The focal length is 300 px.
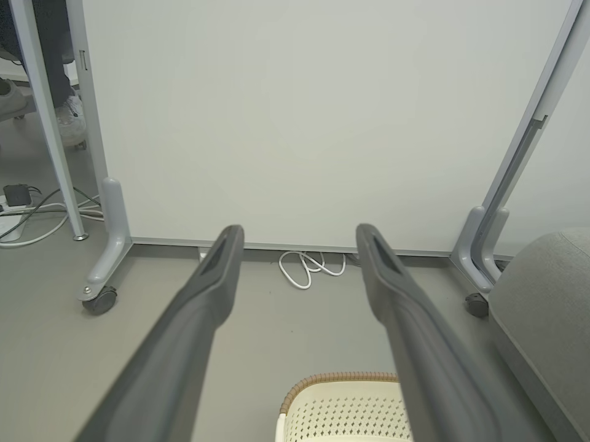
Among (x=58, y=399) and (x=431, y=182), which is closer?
(x=58, y=399)

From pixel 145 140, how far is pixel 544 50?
2.949 ft

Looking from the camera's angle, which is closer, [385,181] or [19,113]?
[385,181]

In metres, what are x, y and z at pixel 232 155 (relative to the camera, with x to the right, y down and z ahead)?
(-0.144, -0.153, 0.695)

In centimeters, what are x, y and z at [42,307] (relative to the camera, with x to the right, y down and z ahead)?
(-56.0, 19.4, 67.9)

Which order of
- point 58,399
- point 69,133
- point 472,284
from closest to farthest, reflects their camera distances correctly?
point 58,399
point 472,284
point 69,133

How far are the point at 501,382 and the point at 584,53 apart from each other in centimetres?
75.6

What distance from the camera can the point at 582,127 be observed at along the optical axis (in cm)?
69.8

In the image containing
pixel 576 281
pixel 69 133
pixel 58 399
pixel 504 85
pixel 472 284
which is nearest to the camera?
pixel 576 281

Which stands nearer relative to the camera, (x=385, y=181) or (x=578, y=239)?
(x=578, y=239)

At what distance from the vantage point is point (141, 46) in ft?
1.872

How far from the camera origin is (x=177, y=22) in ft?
1.814

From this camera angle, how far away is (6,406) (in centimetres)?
50.2

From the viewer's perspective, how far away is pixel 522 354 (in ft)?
1.789

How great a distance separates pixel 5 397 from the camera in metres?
0.515

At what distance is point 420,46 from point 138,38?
556mm

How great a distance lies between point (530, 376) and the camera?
1.736 ft

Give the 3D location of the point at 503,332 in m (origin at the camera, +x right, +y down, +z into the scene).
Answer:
(0.435, 0.234, 0.607)

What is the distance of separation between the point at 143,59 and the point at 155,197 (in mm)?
306

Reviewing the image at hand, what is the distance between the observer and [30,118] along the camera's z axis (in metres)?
1.728

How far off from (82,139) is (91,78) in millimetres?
931

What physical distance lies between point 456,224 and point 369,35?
1.848 feet

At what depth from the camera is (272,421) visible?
527 millimetres
